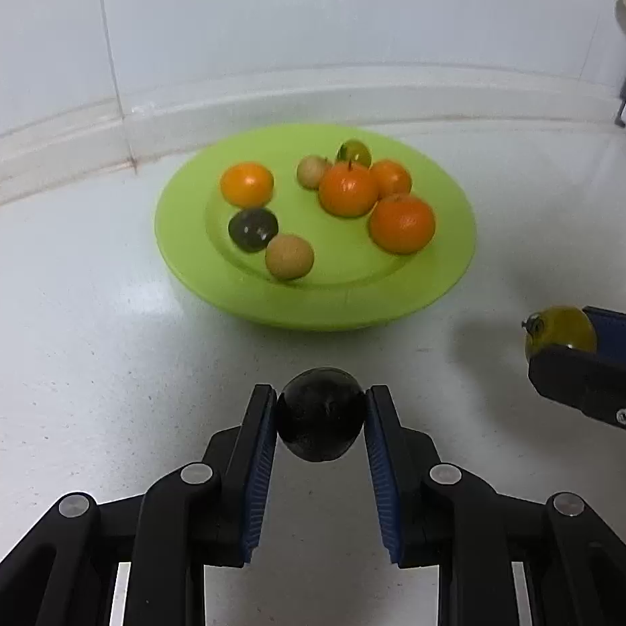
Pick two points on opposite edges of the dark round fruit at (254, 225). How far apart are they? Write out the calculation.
Physical size ≈ 2.9 cm
Opposite edges: (236, 244), (269, 211)
Apparent size = √((269 − 236)² + (244 − 211)²) = 47 px
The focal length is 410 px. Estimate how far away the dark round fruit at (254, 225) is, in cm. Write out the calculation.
Distance = focal length × physical size / apparent size = 410 × 2.9 / 47 = 25.3 cm
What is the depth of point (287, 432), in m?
0.110
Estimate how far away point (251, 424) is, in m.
0.098
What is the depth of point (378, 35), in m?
0.336
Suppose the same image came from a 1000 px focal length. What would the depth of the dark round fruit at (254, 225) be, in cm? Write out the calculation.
Distance = focal length × physical size / apparent size = 1000 × 2.9 / 47 = 61.7 cm
